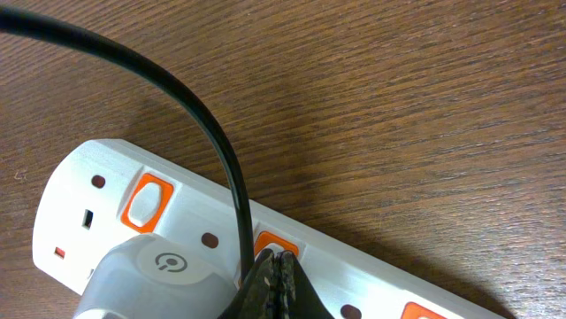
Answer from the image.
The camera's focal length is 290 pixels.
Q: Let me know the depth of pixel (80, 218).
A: 4.7in
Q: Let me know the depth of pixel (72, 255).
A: 4.8in
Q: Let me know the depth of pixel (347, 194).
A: 4.5in
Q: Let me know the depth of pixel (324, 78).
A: 4.5in
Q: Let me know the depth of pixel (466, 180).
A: 4.1in
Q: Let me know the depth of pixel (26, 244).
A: 6.6in
